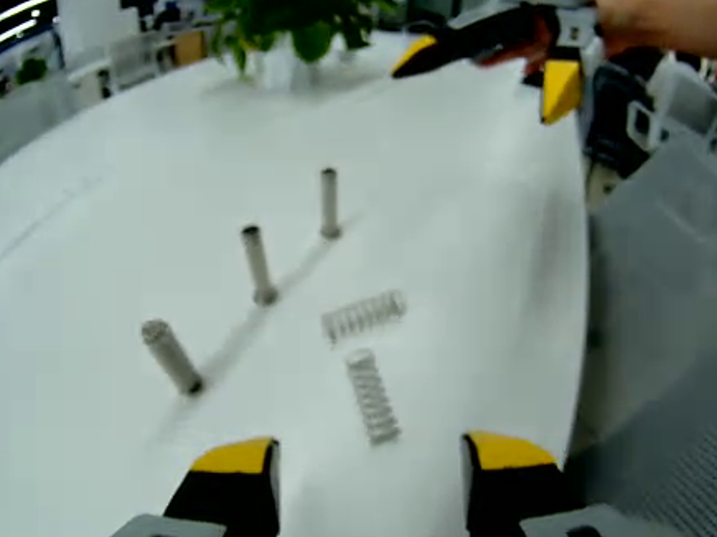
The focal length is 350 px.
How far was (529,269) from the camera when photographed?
25.9 centimetres

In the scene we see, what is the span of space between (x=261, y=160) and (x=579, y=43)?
33.8 centimetres

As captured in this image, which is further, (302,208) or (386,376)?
(302,208)

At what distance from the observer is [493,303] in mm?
233

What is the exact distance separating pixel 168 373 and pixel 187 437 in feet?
0.120

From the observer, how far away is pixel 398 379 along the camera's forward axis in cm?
18.9

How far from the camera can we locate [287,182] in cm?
34.4

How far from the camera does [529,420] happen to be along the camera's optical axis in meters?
0.168

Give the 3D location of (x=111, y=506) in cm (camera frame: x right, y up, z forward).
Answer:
(-13.3, -12.5, 11.8)

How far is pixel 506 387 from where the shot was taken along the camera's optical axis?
184 millimetres

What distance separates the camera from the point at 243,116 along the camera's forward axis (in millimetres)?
503

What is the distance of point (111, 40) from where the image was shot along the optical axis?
3160 mm

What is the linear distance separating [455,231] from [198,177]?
0.919 feet

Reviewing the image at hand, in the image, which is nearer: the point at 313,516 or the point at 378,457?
the point at 313,516

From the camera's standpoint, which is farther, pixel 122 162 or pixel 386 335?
pixel 122 162

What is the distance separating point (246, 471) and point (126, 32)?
5.791 meters

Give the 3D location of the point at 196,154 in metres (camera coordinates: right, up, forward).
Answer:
(-0.209, 0.149, 0.402)

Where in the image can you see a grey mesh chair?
(716, 369)
